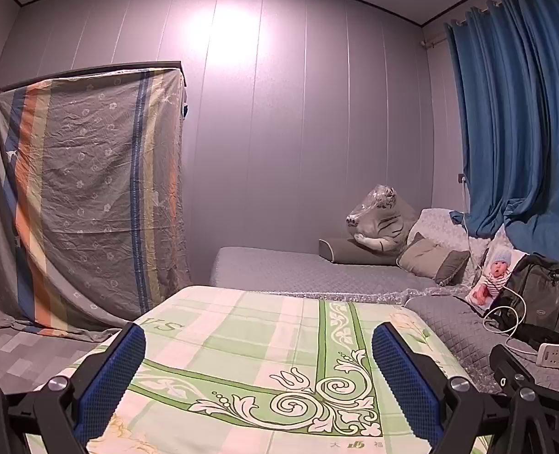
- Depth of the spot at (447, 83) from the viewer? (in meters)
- 2.11 m.
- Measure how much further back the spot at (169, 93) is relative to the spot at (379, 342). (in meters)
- 1.30 m.
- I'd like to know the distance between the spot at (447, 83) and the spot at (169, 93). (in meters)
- 2.43 m.
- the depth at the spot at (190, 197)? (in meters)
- 2.00 m.
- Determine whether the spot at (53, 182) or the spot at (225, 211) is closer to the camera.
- The spot at (53, 182).
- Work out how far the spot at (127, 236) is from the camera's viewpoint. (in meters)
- 1.42 m.
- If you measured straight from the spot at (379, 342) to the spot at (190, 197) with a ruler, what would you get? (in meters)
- 2.04 m.
